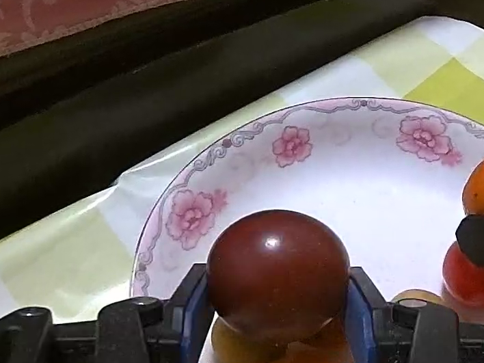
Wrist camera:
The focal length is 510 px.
If I add a logo on one half, which half keeps it off the part of the white flowered plate at x=381, y=169, right or left? Format: JSON
Answer:
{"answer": "left"}
If I add a logo on one half, which half makes it overlap the part of the white flowered plate at x=381, y=169, left or right? Format: JSON
Answer:
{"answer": "right"}
A tool is carried from the glossy dark maroon round fruit at x=279, y=269 straight over to the red cherry tomato at x=480, y=287. Does it head left or right in the picture? Format: JSON
Answer:
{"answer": "right"}
If you average the pixel positions of the glossy dark maroon round fruit at x=279, y=269 and the red cherry tomato at x=480, y=287, is the result to the right or left of the red cherry tomato at x=480, y=287? Format: JSON
Answer:
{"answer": "left"}
